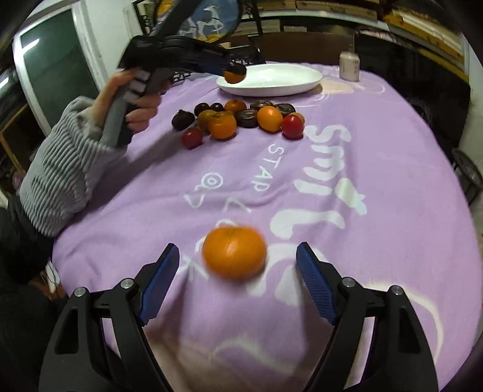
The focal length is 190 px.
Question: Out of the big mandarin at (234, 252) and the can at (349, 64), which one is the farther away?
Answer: The can.

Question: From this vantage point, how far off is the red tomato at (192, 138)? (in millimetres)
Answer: 249 mm.

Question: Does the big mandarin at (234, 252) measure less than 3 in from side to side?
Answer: Yes.

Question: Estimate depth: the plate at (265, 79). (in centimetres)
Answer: 42.8 cm.

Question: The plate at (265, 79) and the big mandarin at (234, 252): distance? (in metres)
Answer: 0.479 m.

